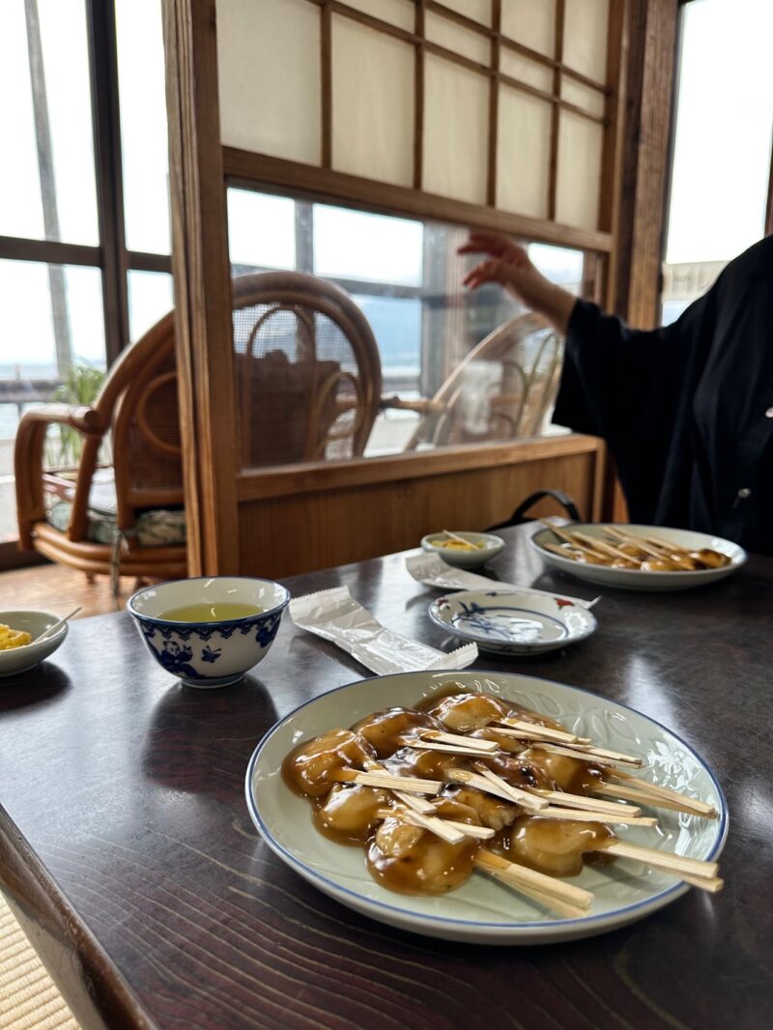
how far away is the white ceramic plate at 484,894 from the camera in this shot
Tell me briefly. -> Somewhere near 414 millimetres.
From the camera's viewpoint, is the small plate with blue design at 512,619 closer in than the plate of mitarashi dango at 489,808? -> Nope.
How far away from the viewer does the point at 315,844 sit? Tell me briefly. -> 437 millimetres from the camera.
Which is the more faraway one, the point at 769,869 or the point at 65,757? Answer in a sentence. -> The point at 65,757 lies farther out.
